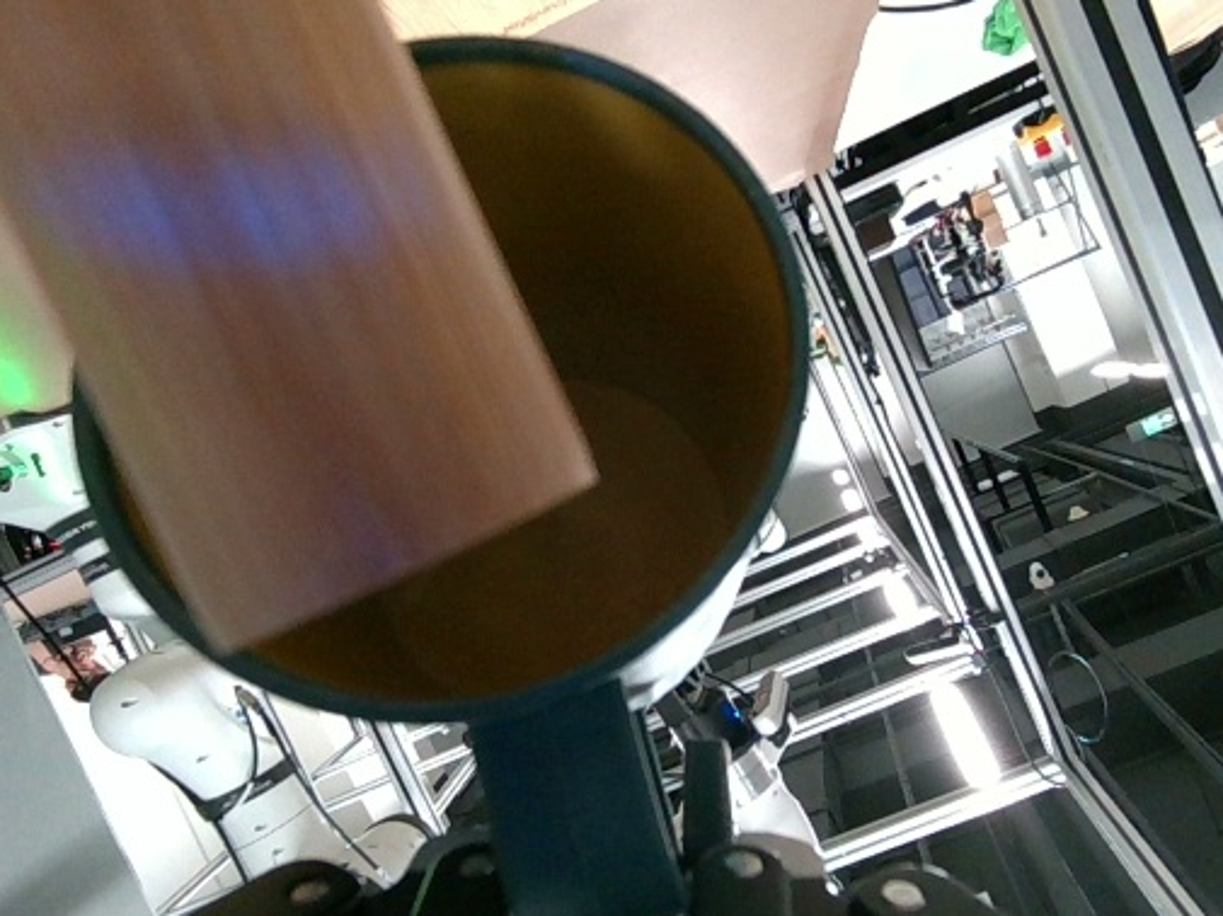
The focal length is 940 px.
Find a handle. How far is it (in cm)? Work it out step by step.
Location: (567, 769)
Opposite edges: (497, 845), (664, 795)
Span in pixels = √((664 - 497)² + (845 - 795)²) = 174 px
Real span ≈ 2.0 cm
Depth = focal length × real span / span in pixels = 940 × 2.0 / 174 = 10.8 cm
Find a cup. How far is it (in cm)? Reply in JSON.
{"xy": [638, 229], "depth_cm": 13.1}
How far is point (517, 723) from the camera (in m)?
0.105
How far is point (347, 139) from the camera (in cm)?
7.1
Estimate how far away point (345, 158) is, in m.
0.072
